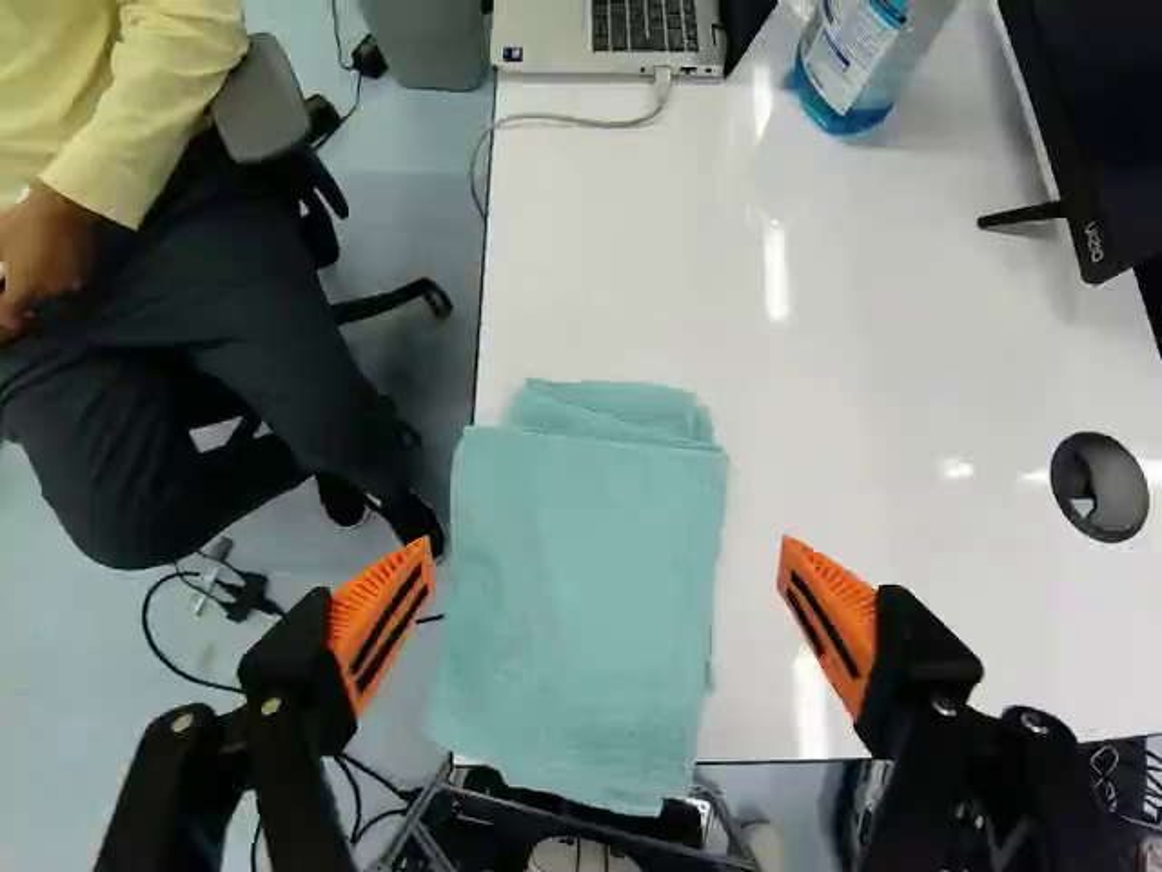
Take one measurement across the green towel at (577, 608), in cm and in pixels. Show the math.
Real size ≈ 27.9 cm
Endpoints: (559, 792), (600, 382)
Apparent size = √((600 − 559)² + (792 − 382)²) = 412 px
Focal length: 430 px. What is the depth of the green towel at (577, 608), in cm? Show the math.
Depth = focal length × real size / apparent size = 430 × 27.9 / 412 = 29.1 cm
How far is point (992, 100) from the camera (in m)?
0.425
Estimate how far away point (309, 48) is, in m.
1.392
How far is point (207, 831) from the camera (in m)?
0.092
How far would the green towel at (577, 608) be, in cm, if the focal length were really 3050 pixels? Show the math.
Depth = focal length × real size / apparent size = 3050 × 27.9 / 412 = 206.5 cm
